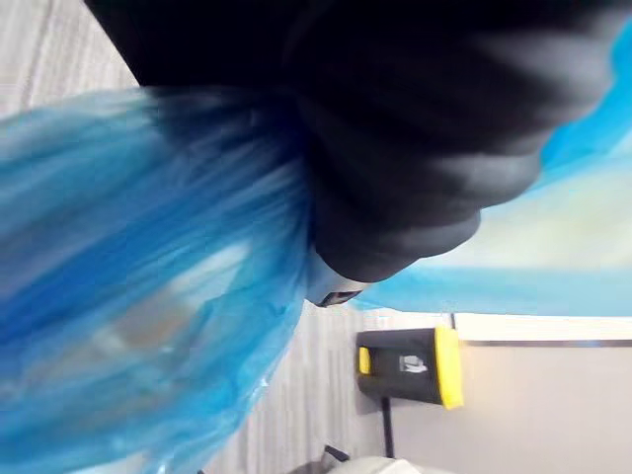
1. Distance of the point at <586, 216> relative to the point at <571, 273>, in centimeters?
Around 2.4 cm.
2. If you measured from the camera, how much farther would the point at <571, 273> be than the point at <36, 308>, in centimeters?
Around 3.3 cm.
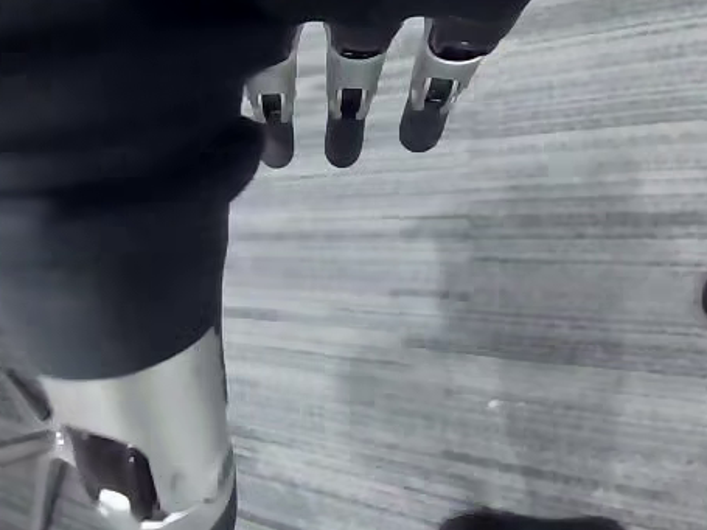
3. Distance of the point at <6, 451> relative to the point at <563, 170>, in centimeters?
Around 91.7 cm.
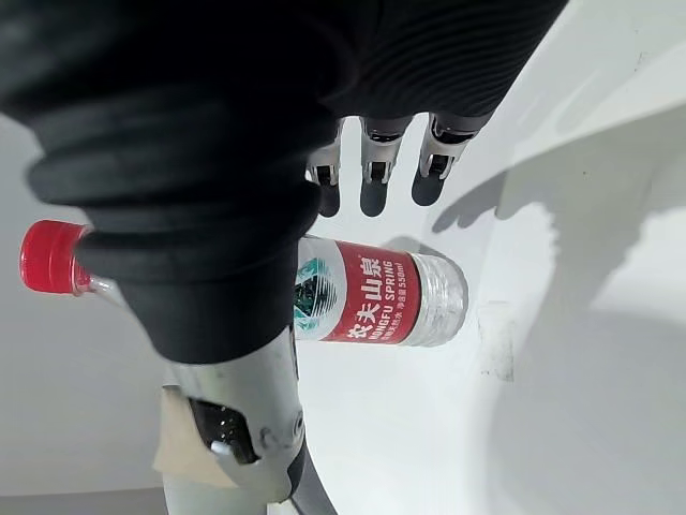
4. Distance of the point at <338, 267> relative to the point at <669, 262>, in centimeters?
Around 11.1 cm.
